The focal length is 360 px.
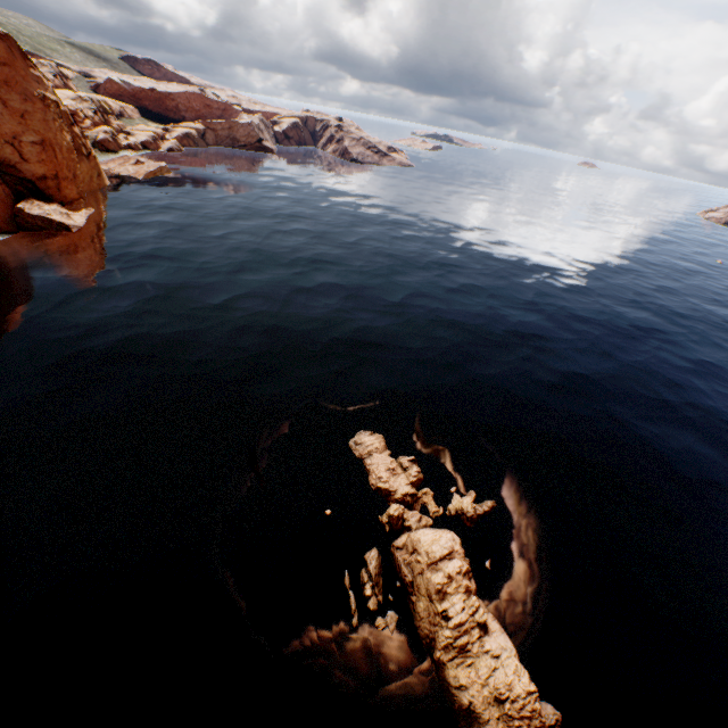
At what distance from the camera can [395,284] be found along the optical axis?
155 ft

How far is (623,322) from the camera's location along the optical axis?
160 ft

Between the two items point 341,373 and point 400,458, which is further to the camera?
point 341,373

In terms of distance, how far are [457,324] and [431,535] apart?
27.1m

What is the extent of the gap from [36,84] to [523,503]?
240 ft

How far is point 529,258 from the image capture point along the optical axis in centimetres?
6525

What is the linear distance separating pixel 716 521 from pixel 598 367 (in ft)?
56.2

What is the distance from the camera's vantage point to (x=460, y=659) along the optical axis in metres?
14.9

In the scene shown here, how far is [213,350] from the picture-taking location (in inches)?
1206

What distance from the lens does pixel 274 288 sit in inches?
1628

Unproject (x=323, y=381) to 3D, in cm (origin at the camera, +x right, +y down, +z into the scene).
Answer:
(-328, 143, 2961)

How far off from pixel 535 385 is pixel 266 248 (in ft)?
125

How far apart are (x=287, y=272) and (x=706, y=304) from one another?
67826mm

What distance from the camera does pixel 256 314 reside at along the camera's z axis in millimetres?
36219

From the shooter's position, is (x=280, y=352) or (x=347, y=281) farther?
(x=347, y=281)

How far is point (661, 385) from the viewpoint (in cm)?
3722

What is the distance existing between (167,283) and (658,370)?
53.5 m

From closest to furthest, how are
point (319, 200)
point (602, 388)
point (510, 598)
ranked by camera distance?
point (510, 598), point (602, 388), point (319, 200)

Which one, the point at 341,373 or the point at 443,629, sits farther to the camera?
the point at 341,373

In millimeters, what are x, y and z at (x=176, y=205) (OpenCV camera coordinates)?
(-30539, -25897, 59406)

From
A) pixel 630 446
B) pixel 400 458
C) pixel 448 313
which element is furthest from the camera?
pixel 448 313

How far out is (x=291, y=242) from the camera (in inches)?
2114

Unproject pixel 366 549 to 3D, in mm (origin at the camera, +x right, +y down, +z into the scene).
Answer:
(150, 9804, 19188)
